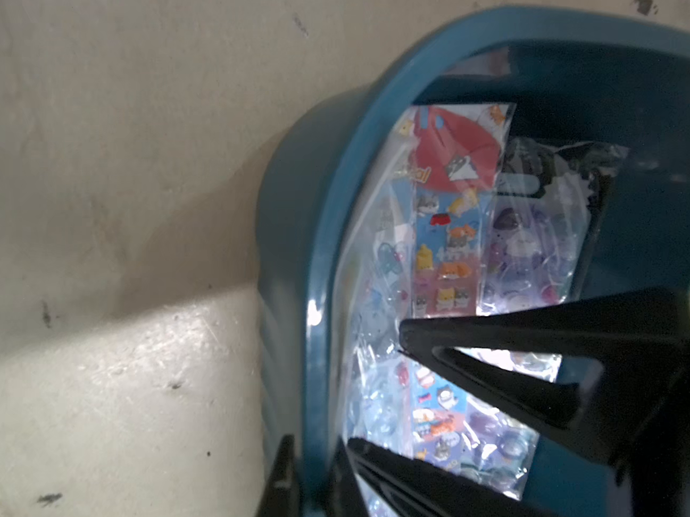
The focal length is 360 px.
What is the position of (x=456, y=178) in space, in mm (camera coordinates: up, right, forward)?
(27, 39, 130)

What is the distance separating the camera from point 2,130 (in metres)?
0.09

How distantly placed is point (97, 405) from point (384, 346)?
0.10 metres

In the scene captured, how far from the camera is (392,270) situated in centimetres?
13.1

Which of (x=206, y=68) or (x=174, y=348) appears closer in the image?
(x=206, y=68)

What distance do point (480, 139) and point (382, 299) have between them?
0.06 m

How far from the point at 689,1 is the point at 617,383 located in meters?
0.21

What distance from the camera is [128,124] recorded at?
0.323ft

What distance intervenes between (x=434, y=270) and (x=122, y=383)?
118 millimetres

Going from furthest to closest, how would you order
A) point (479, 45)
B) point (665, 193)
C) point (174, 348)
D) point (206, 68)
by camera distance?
1. point (665, 193)
2. point (174, 348)
3. point (206, 68)
4. point (479, 45)

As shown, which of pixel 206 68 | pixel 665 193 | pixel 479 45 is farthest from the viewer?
pixel 665 193

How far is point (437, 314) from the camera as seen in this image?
14.5 centimetres

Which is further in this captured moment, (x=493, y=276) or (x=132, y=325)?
(x=493, y=276)

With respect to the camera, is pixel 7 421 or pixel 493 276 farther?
pixel 493 276

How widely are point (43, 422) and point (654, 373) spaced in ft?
0.61

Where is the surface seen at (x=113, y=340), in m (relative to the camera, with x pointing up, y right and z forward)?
(-0.026, -0.078, 0.113)

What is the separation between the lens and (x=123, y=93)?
0.10 metres

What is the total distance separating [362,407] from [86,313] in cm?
10.3

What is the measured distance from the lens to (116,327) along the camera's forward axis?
4.44 inches

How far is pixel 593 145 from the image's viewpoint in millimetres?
151

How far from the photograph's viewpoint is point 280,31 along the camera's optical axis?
0.11 metres

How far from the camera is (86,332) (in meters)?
0.11

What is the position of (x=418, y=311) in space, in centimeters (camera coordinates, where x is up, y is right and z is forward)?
(-1.9, 2.8, 14.2)
